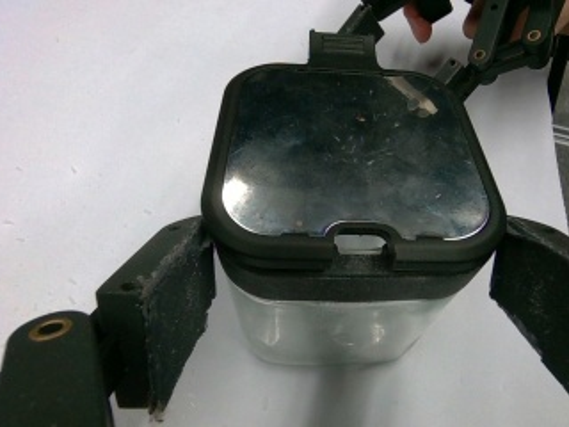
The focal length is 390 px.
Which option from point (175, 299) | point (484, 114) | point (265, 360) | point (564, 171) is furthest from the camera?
point (564, 171)

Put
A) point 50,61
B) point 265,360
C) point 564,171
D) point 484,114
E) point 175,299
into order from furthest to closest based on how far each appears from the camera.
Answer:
point 564,171 → point 50,61 → point 484,114 → point 265,360 → point 175,299

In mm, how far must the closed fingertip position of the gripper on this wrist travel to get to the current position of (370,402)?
75

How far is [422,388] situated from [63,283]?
159 millimetres

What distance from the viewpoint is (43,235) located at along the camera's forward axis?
19.3 centimetres

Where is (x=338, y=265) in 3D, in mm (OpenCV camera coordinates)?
(11, 11, 79)

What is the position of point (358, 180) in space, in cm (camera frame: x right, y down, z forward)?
(1.6, -0.7, 8.4)

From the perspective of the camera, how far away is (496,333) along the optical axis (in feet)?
0.52

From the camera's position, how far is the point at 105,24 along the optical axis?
0.30m

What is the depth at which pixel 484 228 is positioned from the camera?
78 mm

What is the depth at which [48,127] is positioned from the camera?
0.777 ft

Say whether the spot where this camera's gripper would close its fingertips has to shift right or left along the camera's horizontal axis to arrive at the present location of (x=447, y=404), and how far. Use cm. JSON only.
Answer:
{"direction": "right", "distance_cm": 4.2}

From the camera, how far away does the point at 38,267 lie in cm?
18.3

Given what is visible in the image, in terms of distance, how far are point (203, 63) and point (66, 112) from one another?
0.09 meters

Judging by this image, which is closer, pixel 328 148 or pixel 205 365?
pixel 328 148

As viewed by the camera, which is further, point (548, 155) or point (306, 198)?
point (548, 155)

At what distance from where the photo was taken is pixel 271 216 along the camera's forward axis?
0.260ft

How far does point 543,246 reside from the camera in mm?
74

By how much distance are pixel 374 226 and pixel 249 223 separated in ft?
0.08

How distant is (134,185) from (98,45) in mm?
140

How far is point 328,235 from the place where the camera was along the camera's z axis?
76 mm

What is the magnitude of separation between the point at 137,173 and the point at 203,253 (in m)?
0.14

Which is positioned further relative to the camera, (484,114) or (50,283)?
(484,114)

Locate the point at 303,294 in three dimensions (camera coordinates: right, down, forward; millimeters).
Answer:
(4, 18, 85)

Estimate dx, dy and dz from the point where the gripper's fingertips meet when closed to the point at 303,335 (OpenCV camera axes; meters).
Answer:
(-0.014, 0.033, 0.012)

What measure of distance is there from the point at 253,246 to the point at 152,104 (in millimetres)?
203

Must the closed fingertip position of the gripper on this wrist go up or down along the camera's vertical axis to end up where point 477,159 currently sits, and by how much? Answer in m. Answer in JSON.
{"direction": "up", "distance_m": 0.019}
